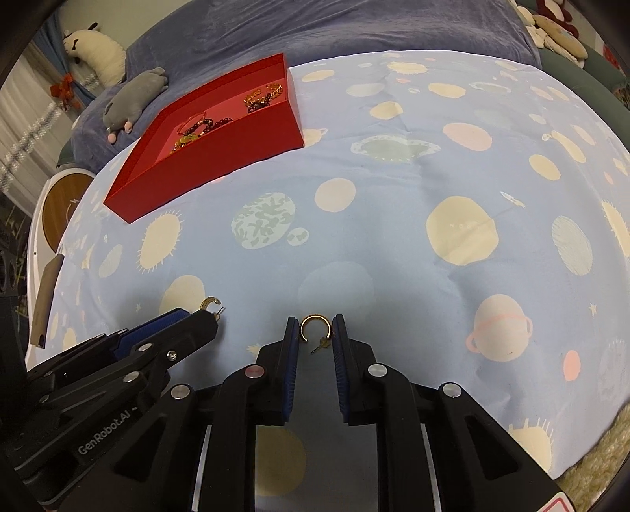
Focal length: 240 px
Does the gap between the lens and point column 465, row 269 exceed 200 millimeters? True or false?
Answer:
False
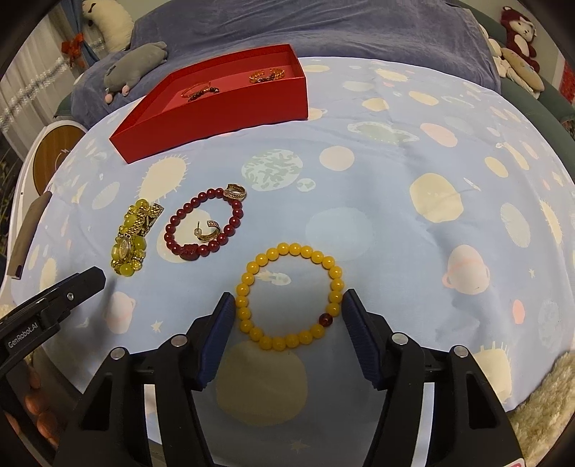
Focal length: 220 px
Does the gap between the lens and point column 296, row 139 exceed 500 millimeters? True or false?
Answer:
False
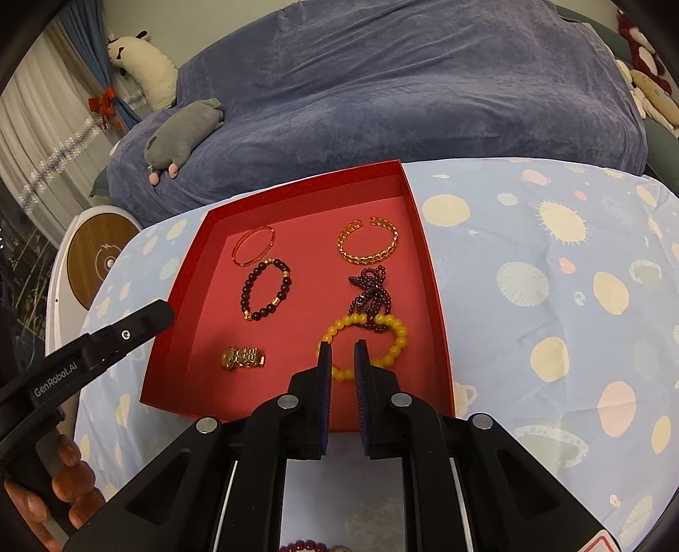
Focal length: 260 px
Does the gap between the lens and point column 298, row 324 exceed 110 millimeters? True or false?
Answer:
True
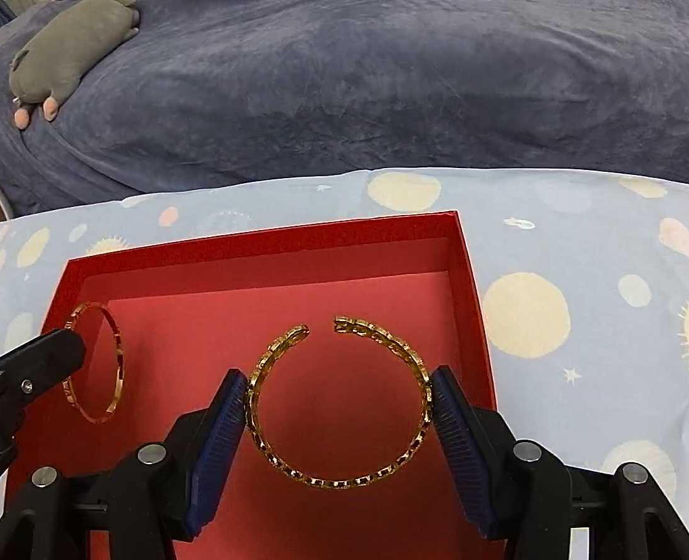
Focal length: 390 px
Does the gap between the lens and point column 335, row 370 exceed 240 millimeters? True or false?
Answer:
False
